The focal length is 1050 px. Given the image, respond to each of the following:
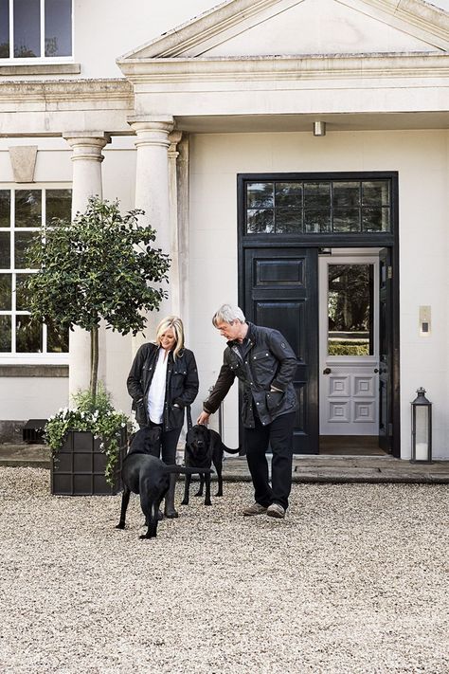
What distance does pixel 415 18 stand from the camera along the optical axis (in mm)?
9602

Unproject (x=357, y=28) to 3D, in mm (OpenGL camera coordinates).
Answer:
(1225, 2833, -9703)

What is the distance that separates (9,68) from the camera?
11883mm

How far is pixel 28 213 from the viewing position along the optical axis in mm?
12367

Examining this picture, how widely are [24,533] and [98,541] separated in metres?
0.68

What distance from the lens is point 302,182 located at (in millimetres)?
11266

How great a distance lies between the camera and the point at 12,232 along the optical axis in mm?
12398

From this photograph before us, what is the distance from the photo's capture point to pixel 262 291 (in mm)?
11242

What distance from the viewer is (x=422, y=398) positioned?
426 inches

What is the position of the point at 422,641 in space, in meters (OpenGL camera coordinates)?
(0.98, -1.50, -5.19)

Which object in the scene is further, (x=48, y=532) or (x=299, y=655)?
(x=48, y=532)

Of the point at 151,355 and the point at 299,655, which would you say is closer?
the point at 299,655

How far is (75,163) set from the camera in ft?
34.1

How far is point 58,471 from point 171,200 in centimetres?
329

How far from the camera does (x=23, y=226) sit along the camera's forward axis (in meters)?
12.4

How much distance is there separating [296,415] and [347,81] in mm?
3601

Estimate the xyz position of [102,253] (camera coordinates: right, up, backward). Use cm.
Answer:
(-104, 71, -901)

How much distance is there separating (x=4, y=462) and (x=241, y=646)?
640cm

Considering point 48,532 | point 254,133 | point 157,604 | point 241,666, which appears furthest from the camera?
point 254,133

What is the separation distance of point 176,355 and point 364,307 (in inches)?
208

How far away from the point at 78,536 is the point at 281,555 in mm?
1589

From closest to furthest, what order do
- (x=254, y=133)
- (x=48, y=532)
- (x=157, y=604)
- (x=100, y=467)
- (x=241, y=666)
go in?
(x=241, y=666) < (x=157, y=604) < (x=48, y=532) < (x=100, y=467) < (x=254, y=133)

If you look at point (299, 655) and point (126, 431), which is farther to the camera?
point (126, 431)
